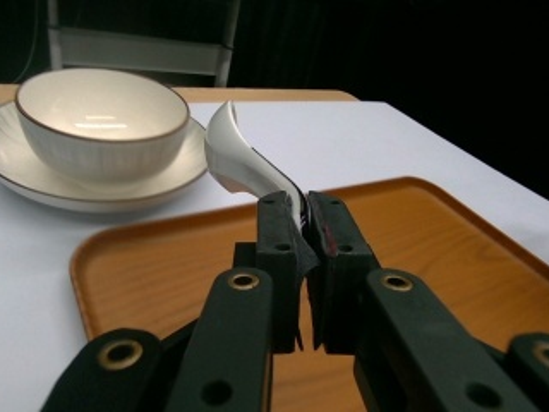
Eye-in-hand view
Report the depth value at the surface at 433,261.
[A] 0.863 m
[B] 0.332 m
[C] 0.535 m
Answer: [B]
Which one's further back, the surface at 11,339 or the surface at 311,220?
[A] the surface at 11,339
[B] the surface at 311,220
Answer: [A]
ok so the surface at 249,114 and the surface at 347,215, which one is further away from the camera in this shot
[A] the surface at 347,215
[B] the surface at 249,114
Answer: [B]
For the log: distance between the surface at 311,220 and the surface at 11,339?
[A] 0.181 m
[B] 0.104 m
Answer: [A]
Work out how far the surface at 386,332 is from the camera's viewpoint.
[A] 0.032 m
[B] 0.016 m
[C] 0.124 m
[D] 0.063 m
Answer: [D]
